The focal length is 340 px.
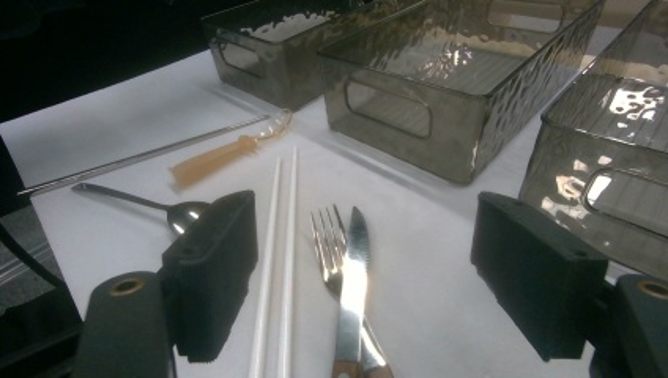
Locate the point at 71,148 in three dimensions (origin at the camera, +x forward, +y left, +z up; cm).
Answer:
(36.3, 28.0, 4.3)

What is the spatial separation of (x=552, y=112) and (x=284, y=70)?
0.781 feet

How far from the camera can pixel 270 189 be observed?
28.3 centimetres

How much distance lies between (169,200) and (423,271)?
8.28 inches

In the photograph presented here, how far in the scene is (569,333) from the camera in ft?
0.226

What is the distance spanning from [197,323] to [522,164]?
0.909 feet

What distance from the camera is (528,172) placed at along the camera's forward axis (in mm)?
210

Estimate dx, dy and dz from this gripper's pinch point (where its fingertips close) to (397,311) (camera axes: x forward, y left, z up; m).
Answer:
(0.082, -0.028, -0.063)

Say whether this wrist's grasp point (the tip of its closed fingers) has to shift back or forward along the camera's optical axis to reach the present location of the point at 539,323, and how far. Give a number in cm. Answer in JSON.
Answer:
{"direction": "back", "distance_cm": 3.9}

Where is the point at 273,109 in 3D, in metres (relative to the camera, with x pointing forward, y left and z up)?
(0.382, 0.067, 0.089)

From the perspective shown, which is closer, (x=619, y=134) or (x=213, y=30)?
(x=619, y=134)

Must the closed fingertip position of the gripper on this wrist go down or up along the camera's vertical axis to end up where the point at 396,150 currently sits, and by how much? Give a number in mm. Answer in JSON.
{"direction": "up", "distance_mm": 39}

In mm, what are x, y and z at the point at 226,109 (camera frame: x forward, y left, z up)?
(393, 124, 92)

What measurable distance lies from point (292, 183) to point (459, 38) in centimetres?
32.6

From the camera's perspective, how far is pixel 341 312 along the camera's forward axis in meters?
0.189

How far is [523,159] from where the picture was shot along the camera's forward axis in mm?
278

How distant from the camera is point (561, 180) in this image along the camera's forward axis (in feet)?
0.642

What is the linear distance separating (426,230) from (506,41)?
1.048 ft

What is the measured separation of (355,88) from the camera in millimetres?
280

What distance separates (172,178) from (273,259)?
141mm

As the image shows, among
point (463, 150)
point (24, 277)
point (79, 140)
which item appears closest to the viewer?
point (463, 150)

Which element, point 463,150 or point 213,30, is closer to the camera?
point 463,150

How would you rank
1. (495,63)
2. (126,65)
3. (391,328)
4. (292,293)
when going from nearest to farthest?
(391,328) → (292,293) → (495,63) → (126,65)

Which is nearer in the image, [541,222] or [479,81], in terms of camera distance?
[541,222]

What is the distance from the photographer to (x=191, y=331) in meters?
0.069

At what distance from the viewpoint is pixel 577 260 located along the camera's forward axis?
0.212 ft

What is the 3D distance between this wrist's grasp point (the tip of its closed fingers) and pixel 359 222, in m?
0.123
